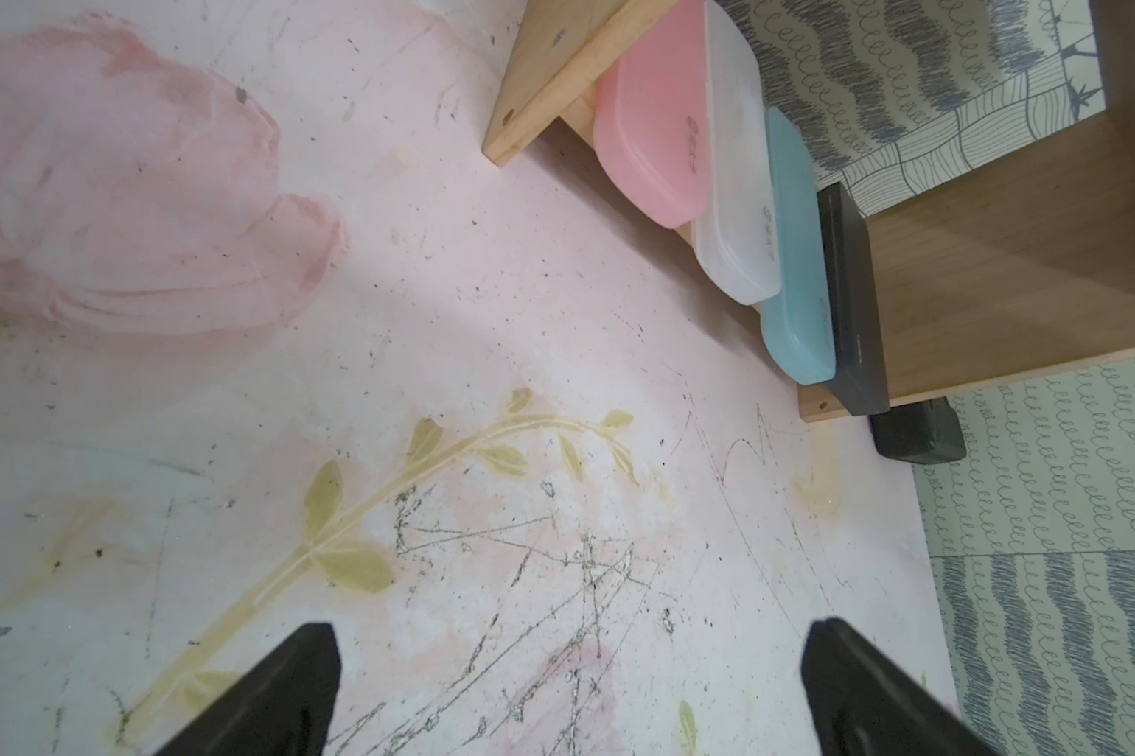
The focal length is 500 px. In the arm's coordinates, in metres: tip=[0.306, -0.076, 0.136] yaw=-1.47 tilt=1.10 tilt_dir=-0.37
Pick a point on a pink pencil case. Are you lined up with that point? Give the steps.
Pink pencil case: at (655, 113)
Spot straight below the gripper: (347, 637)
Offset right in the picture ~ 0.077 m
Offset up in the picture ~ 0.223 m
Picture right, in the arm's axes = (cos(yaw), sin(yaw)) = (cos(-1.47), sin(-1.47)) = (0.101, -0.995)
Picture up, in the arm's axes = (-sin(yaw), cos(yaw)) = (0.995, 0.101)
Move = offset right * picture right + offset up * picture up = 0.077 * (0.101, -0.995) + 0.223 * (0.995, 0.101) = (0.230, -0.054) m
New position = tip + move = (0.306, -0.076) + (0.230, -0.054) = (0.536, -0.130) m
Distance to move = sqrt(0.230**2 + (-0.054)**2) = 0.236 m
Lined up (within 0.02 m)? 0.236 >= 0.02, so no
